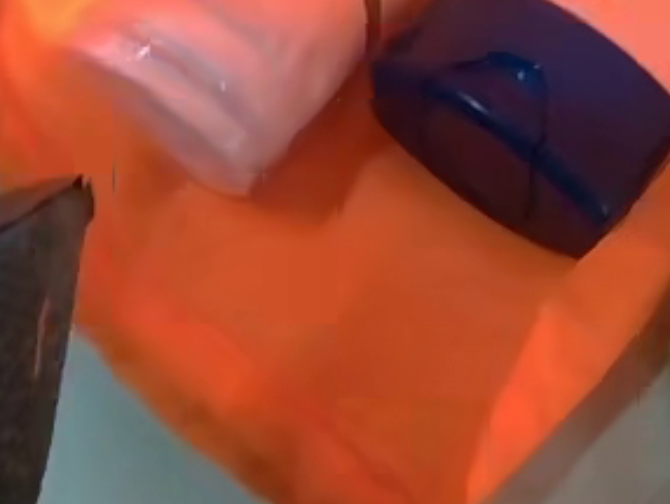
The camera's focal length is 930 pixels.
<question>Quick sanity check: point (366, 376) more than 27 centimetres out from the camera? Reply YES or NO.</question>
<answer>NO</answer>
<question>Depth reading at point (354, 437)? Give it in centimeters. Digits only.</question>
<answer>14.3</answer>
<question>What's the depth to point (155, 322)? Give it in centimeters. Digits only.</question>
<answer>14.4</answer>
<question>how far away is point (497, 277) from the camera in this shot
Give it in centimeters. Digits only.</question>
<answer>15.4</answer>
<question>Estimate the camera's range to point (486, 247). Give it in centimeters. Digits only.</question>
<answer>15.6</answer>
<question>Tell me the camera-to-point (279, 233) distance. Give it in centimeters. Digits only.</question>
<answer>15.6</answer>
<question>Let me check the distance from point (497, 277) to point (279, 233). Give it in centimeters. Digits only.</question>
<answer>3.7</answer>
